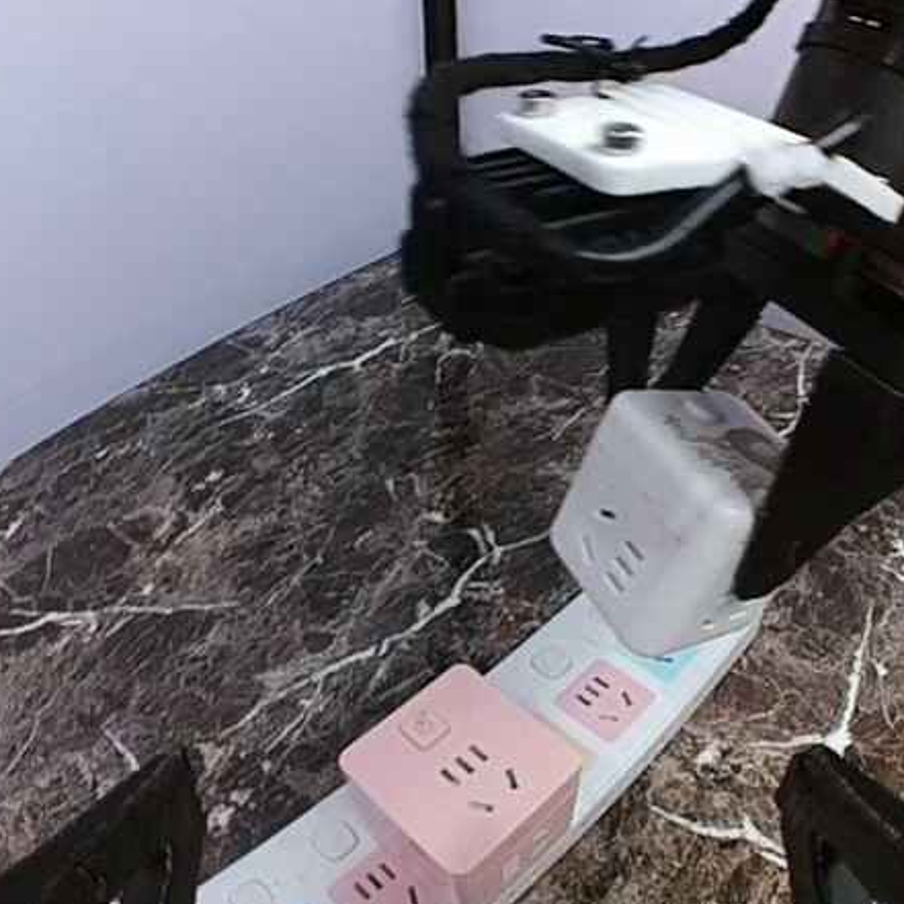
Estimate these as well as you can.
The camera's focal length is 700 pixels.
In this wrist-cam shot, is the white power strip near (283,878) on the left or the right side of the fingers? left
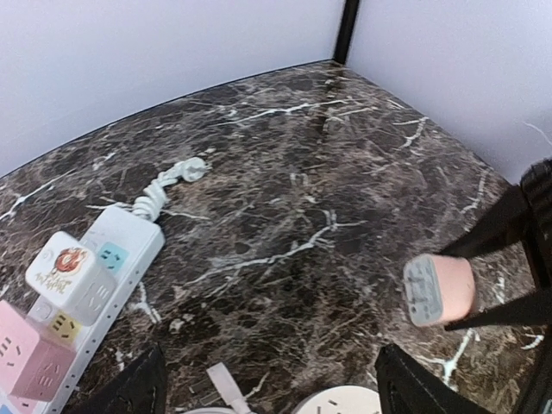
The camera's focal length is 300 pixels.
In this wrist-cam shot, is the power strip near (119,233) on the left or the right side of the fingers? left
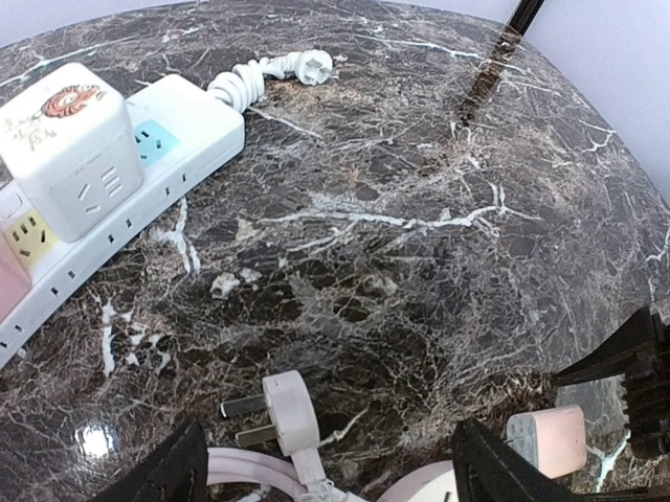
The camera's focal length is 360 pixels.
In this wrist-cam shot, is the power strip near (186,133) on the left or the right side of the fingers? left
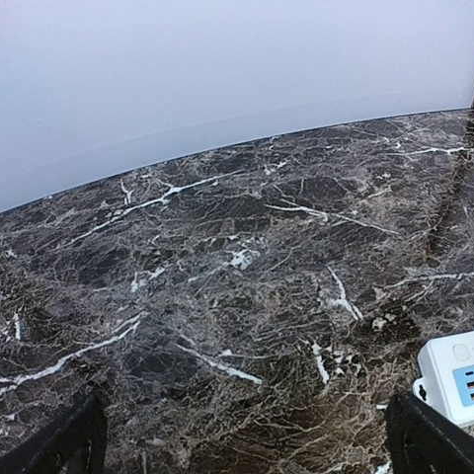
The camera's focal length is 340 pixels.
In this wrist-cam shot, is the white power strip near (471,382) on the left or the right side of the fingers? right
